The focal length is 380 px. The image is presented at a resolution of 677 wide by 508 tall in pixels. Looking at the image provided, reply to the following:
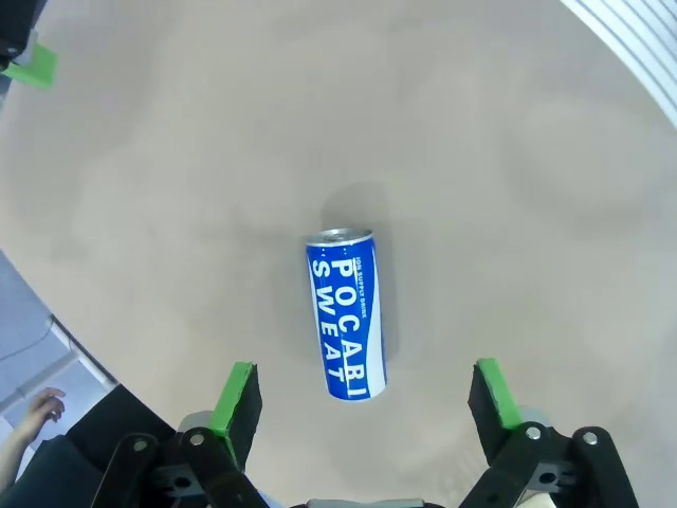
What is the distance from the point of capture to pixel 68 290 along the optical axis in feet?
1.27

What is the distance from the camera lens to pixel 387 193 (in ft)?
0.96

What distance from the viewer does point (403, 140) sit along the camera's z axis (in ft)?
0.92

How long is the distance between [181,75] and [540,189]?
318 millimetres

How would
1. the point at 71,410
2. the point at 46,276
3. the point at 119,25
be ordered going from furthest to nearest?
the point at 71,410, the point at 46,276, the point at 119,25

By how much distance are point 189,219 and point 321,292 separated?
0.485 ft

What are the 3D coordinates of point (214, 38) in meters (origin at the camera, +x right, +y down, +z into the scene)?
(-0.106, -0.191, 0.281)

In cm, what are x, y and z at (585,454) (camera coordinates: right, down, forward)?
(6.4, 5.0, 7.5)

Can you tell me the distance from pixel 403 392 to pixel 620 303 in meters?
0.22

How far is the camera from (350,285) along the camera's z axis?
0.27 m

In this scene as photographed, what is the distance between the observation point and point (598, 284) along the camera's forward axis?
0.28m

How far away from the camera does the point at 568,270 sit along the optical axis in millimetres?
282

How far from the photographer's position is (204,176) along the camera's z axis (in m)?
0.32

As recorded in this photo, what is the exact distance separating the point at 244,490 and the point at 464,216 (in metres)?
0.26

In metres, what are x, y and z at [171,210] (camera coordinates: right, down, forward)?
(-0.153, -0.047, 0.331)

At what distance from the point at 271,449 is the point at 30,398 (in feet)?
5.08

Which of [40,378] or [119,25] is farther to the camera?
[40,378]

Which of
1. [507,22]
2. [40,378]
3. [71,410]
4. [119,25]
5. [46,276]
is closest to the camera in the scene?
[507,22]

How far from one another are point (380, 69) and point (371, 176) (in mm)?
84

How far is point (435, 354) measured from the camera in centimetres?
32.4

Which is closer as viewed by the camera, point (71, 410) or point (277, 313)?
point (277, 313)

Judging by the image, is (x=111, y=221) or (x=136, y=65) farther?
(x=111, y=221)

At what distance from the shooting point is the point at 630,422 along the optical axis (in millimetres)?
309
